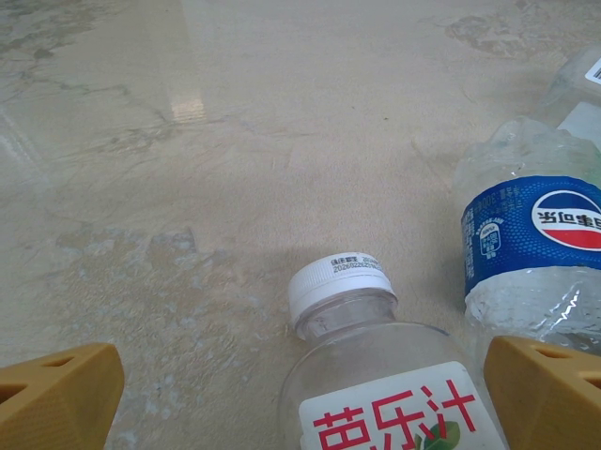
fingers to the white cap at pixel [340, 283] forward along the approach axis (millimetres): 36
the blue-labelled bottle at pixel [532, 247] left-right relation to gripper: right
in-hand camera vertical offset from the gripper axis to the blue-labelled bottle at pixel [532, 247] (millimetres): 10 up
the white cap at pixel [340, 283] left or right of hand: right
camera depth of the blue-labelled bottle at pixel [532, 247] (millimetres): 124
